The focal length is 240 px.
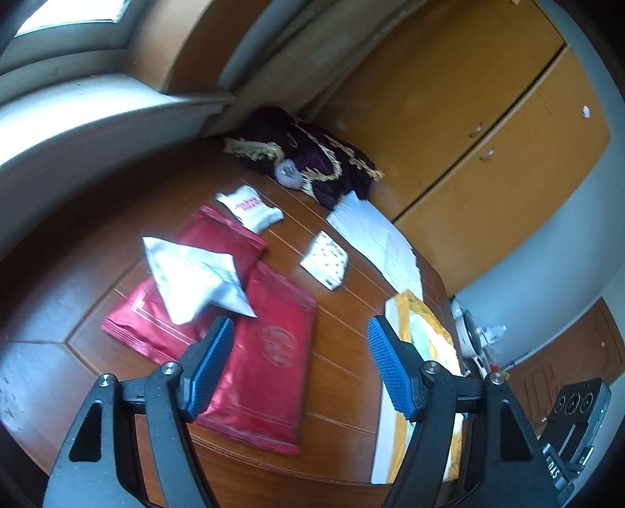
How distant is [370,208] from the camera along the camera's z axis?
25.17 inches

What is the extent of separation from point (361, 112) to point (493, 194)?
1.568ft

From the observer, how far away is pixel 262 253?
27.9cm

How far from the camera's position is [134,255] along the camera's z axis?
17.6 centimetres

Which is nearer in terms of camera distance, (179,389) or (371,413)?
(179,389)

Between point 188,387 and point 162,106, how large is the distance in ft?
0.81

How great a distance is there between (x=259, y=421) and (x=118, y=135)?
10.73 inches

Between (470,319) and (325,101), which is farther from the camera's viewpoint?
(470,319)

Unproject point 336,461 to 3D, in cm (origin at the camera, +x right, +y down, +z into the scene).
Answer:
(3.4, 19.5, 16.6)

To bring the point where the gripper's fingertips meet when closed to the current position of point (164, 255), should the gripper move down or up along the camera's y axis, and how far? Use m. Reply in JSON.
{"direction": "up", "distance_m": 0.035}

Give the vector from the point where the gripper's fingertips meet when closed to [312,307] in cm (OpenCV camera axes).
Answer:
(1.3, 2.2, 13.3)

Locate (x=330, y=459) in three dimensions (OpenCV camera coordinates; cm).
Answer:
(2.8, 18.9, 16.4)

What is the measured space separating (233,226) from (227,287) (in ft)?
0.37

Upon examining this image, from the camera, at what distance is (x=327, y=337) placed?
26.2 cm

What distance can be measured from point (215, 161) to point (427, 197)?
0.60 m

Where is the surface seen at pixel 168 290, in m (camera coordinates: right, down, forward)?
(-0.087, 0.023, 0.141)

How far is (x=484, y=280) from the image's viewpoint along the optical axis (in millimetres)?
1349

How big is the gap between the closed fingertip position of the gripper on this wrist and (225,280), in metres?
0.07

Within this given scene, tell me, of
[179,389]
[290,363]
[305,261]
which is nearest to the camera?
[179,389]

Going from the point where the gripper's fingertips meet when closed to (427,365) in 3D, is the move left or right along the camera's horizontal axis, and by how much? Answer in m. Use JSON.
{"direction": "right", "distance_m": 0.046}

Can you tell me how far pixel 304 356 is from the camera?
0.20 m

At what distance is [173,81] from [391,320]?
422 millimetres

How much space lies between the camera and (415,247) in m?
0.74

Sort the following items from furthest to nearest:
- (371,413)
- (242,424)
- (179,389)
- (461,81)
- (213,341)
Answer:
(461,81), (371,413), (242,424), (213,341), (179,389)

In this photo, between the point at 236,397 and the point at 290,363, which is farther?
the point at 290,363

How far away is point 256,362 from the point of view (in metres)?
0.17

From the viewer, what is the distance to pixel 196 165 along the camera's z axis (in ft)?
0.99
